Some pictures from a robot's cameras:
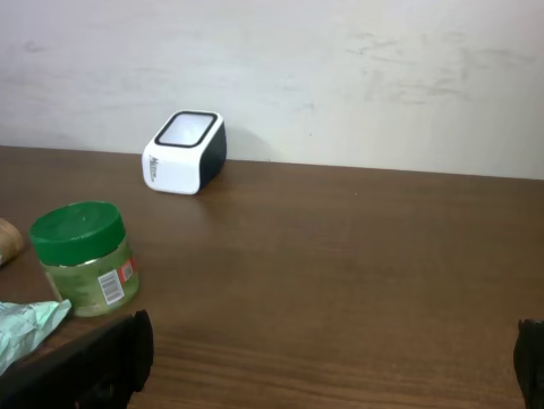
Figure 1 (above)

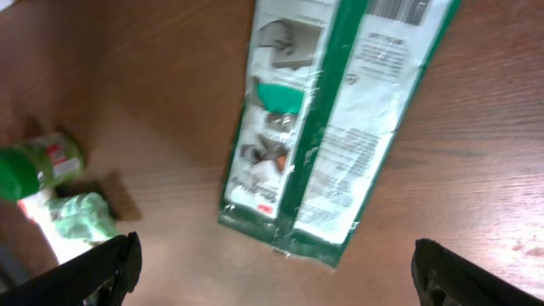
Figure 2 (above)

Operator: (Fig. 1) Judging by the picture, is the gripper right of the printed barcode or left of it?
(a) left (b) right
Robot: b
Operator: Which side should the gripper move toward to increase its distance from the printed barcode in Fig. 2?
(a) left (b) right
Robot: a
